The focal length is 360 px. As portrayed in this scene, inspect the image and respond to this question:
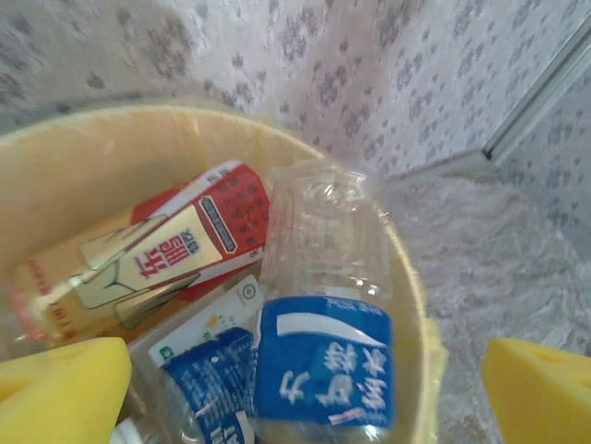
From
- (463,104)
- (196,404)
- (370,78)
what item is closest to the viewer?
(196,404)

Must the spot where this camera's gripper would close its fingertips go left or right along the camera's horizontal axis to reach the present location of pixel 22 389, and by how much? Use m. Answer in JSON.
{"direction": "left", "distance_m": 0.053}

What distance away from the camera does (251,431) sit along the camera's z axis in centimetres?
17.0

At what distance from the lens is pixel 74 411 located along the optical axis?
0.242ft

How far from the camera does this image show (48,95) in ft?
0.86

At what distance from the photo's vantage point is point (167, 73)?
0.966 feet

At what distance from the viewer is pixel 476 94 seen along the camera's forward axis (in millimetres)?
581

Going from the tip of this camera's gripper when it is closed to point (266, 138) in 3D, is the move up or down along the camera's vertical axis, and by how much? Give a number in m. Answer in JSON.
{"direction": "up", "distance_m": 0.092}

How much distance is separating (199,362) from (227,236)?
0.07 metres

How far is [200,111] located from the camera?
23.8cm

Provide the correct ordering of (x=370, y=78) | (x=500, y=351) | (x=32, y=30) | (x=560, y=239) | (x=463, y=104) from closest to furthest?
(x=500, y=351), (x=32, y=30), (x=370, y=78), (x=463, y=104), (x=560, y=239)

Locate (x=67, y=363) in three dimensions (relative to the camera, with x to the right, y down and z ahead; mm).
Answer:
(-49, 30, 75)

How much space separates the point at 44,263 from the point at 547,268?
696mm

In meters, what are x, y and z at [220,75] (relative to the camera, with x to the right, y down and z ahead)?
(-0.071, -0.131, 0.321)

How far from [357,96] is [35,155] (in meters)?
0.34

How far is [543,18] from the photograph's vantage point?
0.50 meters

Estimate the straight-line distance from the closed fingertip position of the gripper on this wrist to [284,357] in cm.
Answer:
4.7

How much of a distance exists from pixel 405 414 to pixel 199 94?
0.966ft

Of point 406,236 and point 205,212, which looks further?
point 406,236

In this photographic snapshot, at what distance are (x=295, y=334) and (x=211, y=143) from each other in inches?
6.41

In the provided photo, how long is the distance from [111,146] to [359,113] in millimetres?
319

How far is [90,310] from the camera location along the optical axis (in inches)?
6.82

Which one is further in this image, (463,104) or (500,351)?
(463,104)

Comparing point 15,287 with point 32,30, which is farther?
point 32,30

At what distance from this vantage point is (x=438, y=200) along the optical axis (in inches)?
25.69

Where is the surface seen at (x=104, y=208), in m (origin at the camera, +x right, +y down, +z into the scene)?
(-0.149, -0.011, 0.274)

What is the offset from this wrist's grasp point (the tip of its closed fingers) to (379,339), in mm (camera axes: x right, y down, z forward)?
(31, 12, 53)
